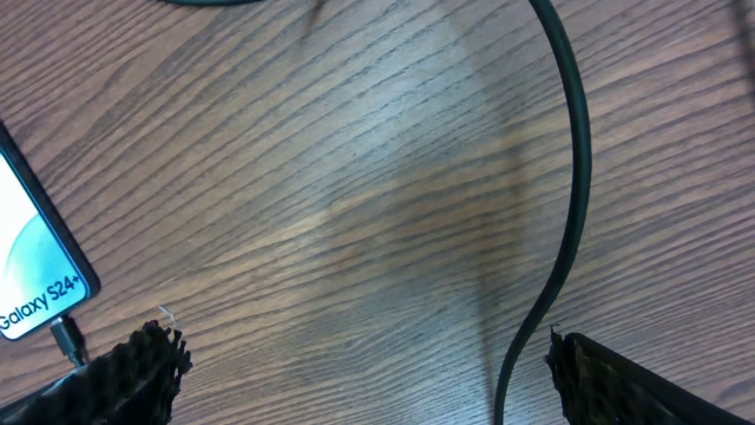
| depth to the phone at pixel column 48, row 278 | 22.7 centimetres |
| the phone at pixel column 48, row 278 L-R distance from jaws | left: 19.6 centimetres |
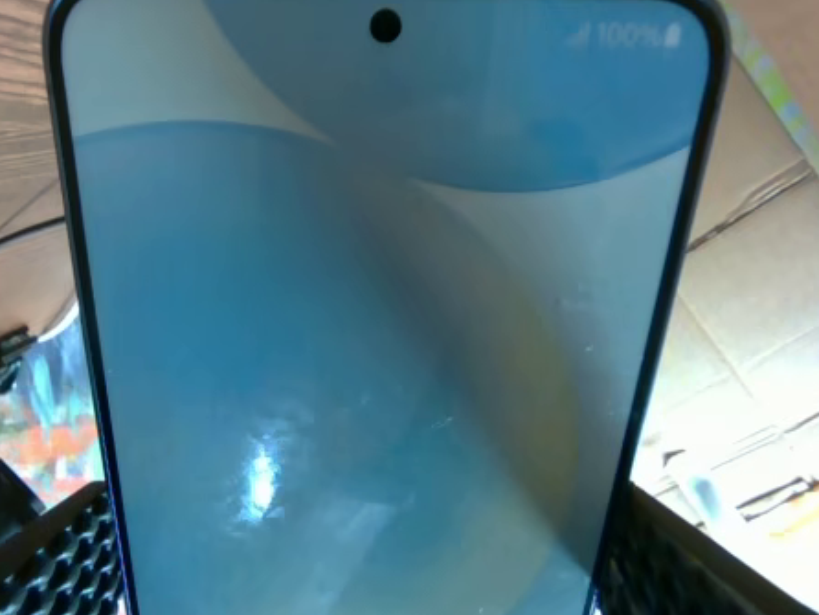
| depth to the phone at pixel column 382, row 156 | 7.2 centimetres |
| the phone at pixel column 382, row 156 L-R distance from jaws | right: 0.5 centimetres |
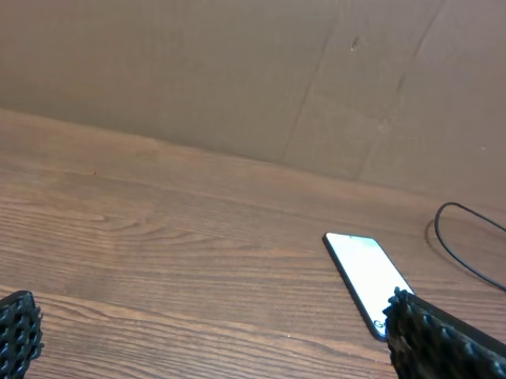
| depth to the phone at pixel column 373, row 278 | 38.4 centimetres |
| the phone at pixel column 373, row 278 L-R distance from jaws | right: 19.1 centimetres |
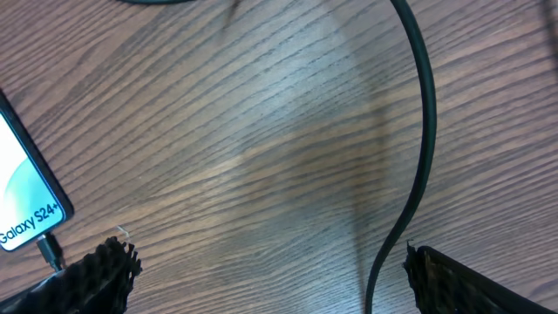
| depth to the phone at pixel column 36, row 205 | 22.7 centimetres |
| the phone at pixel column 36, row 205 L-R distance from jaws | left: 19.6 centimetres |
